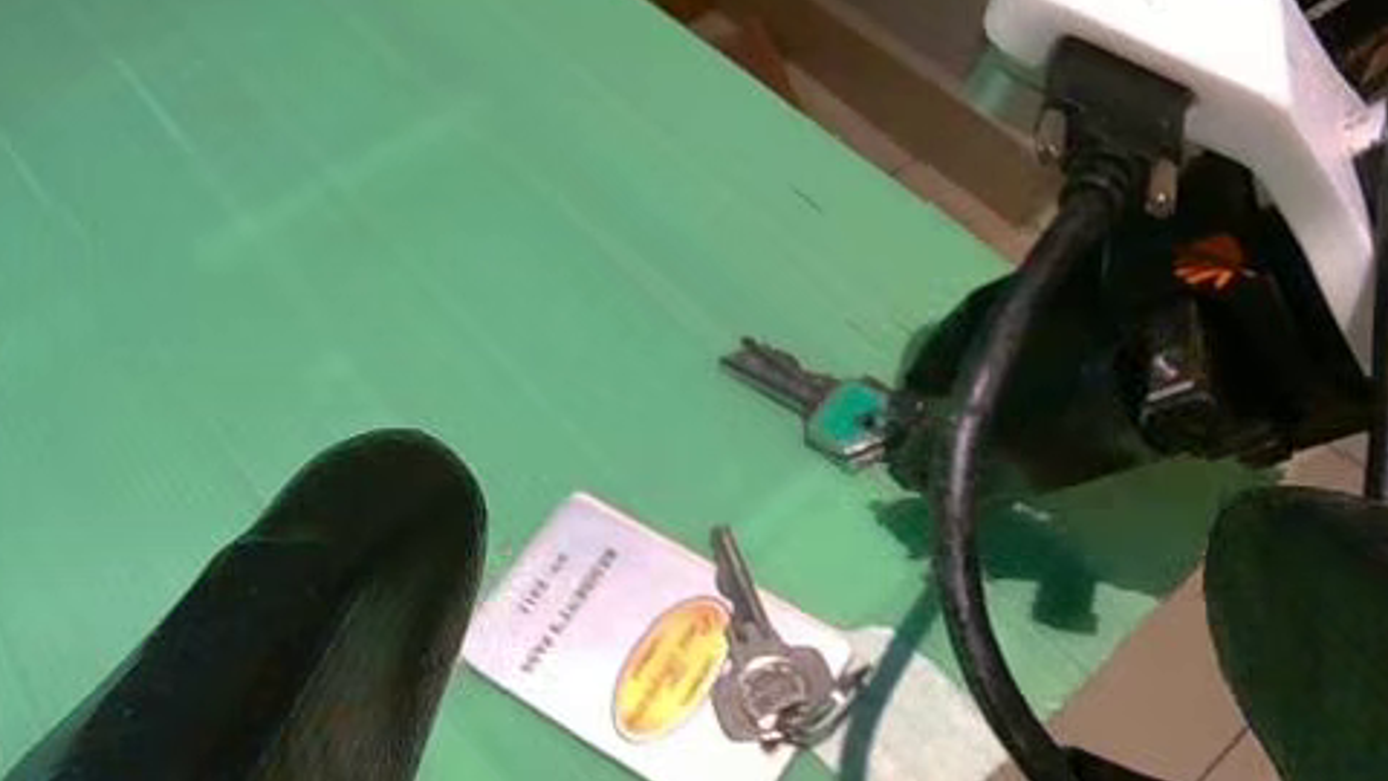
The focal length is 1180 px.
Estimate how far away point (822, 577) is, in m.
0.28
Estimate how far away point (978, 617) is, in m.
0.17
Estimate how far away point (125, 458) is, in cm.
30.7
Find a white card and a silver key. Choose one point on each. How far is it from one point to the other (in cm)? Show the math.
White card: pixel (605, 623), depth ≈ 27.3 cm
Silver key: pixel (773, 681), depth ≈ 26.1 cm
Difference in the image plane ≈ 4.0 cm
Depth difference = 27.3 - 26.1 = 1.2 cm
Straight-line distance = sqrt(difference in the image plane^2 + depth difference^2) = sqrt(4.0^2 + 1.2^2) = 4.2 cm
